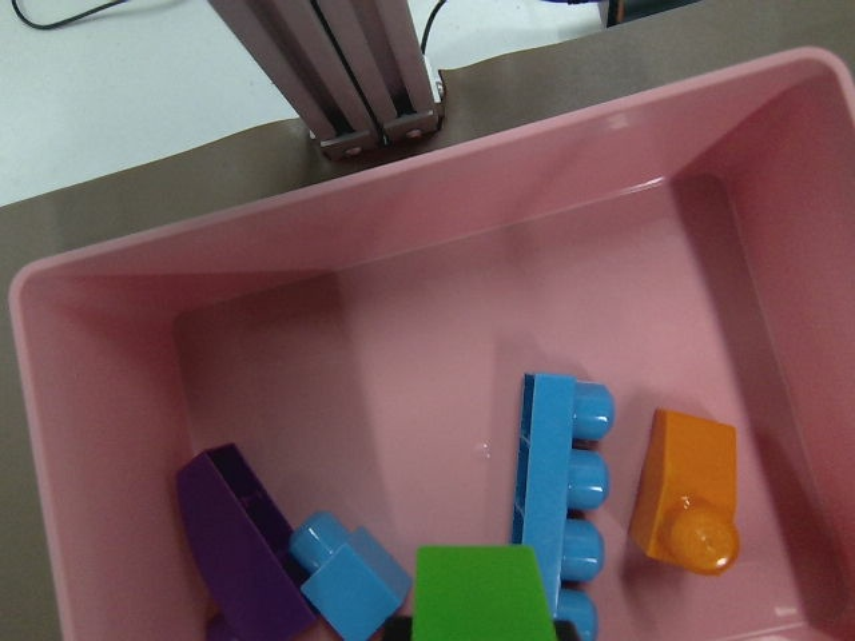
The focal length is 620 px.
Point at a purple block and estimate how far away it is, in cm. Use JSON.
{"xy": [239, 540], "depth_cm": 29.0}
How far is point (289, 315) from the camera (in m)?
0.331
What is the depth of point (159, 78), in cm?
48.3
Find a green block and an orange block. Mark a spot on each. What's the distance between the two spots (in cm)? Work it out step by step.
Green block: at (481, 593), depth ~ 13.5 cm
Orange block: at (687, 494), depth ~ 26.3 cm
Offset across the image ~ 10.0 cm
Depth offset = 26.3 - 13.5 = 12.8 cm
Straight-line distance = sqrt(offset across the image**2 + depth offset**2) = sqrt(10.0**2 + 12.8**2) = 16.2 cm
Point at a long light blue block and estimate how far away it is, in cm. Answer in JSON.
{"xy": [548, 468], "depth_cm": 27.6}
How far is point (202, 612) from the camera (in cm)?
30.5
